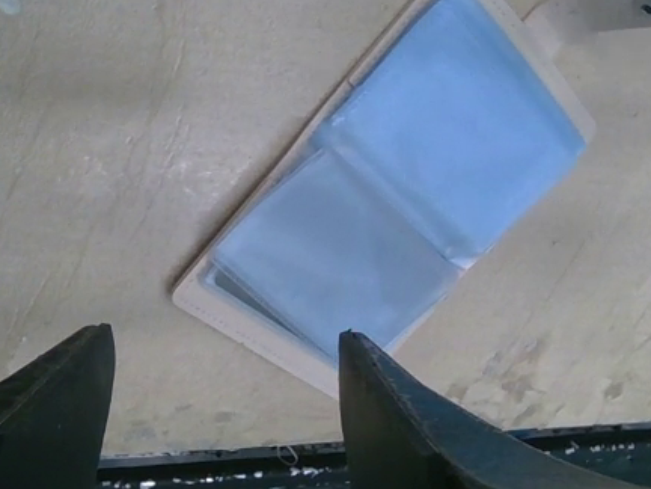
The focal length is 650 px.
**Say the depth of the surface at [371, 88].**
The surface at [371, 88] sits about 8.9 in away.

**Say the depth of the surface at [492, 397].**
The surface at [492, 397] sits about 13.3 in away.

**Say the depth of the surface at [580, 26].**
The surface at [580, 26] sits about 10.1 in away.

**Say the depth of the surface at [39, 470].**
The surface at [39, 470] sits about 3.6 in away.

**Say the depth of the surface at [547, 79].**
The surface at [547, 79] sits about 10.2 in away.

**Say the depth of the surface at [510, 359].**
The surface at [510, 359] sits about 13.0 in away.

